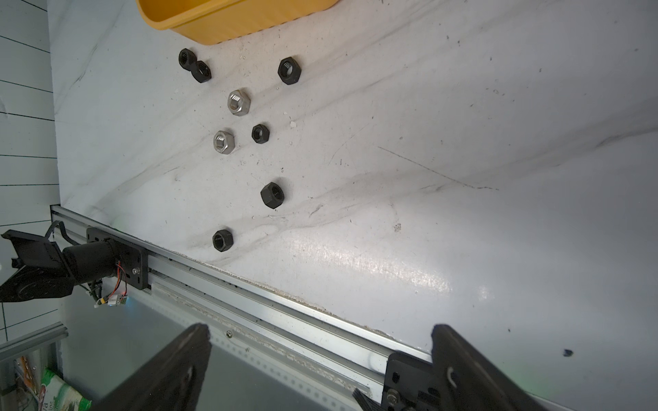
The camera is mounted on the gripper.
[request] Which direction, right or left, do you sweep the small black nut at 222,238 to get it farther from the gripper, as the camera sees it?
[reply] Left
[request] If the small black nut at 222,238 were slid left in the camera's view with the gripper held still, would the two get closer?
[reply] No
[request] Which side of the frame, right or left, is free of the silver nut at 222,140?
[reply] Right
